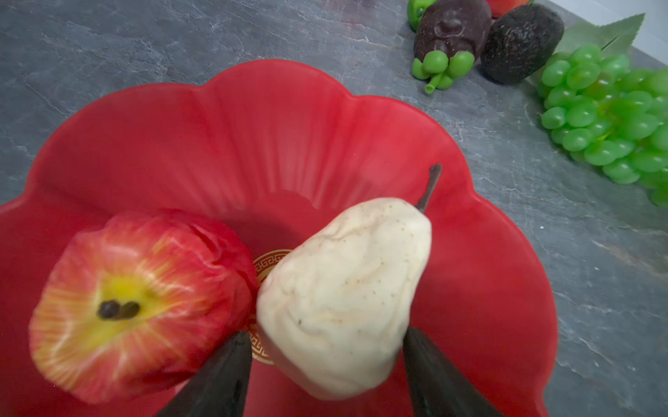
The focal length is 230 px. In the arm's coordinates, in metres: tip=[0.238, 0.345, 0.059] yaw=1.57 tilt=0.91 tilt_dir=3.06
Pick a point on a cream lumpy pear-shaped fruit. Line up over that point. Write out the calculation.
Cream lumpy pear-shaped fruit: at (343, 288)
Going straight down, the gripper lands at: (323, 340)
Offset right in the picture ~ 0.005 m
Offset up in the picture ~ 0.016 m
Picture right, in the arm's axes = (cos(yaw), sin(yaw)) = (cos(1.57), sin(1.57)) = (0.001, 1.000)
Picture up, in the arm's axes = (-sin(yaw), cos(yaw)) = (-1.000, 0.001)
Move = offset right * picture right + offset up * picture up = 0.005 * (0.001, 1.000) + 0.016 * (-1.000, 0.001) = (-0.016, 0.005) m
New position = tip + move = (0.238, 0.345) + (-0.016, 0.005) = (0.222, 0.350) m
Length of the move = sqrt((-0.016)**2 + 0.005**2) = 0.017 m
Lined up already (within 0.02 m)? 0.017 < 0.02, so yes
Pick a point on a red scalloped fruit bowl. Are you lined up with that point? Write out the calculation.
Red scalloped fruit bowl: at (275, 119)
Going straight down, the gripper lands at: (323, 340)
Offset right in the picture ~ -0.030 m
Offset up in the picture ~ 0.117 m
Picture right, in the arm's axes = (cos(yaw), sin(yaw)) = (cos(1.57), sin(1.57)) = (0.001, 1.000)
Picture up, in the arm's axes = (-sin(yaw), cos(yaw)) = (-1.000, 0.001)
Move = offset right * picture right + offset up * picture up = -0.030 * (0.001, 1.000) + 0.117 * (-1.000, 0.001) = (-0.117, -0.030) m
New position = tip + move = (0.238, 0.345) + (-0.117, -0.030) = (0.121, 0.315) m
Length of the move = sqrt((-0.117)**2 + (-0.030)**2) = 0.121 m
Lined up (within 0.02 m)? 0.121 >= 0.02, so no
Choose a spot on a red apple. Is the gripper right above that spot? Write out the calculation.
Red apple: at (137, 300)
Going straight down, the gripper lands at: (323, 340)
Offset right in the picture ~ -0.061 m
Offset up in the picture ~ 0.012 m
Picture right, in the arm's axes = (cos(yaw), sin(yaw)) = (cos(1.57), sin(1.57)) = (0.001, 1.000)
Picture up, in the arm's axes = (-sin(yaw), cos(yaw)) = (-1.000, 0.001)
Move = offset right * picture right + offset up * picture up = -0.061 * (0.001, 1.000) + 0.012 * (-1.000, 0.001) = (-0.012, -0.061) m
New position = tip + move = (0.238, 0.345) + (-0.012, -0.061) = (0.226, 0.284) m
Length of the move = sqrt((-0.012)**2 + (-0.061)**2) = 0.062 m
Lined up (within 0.02 m)? 0.062 >= 0.02, so no
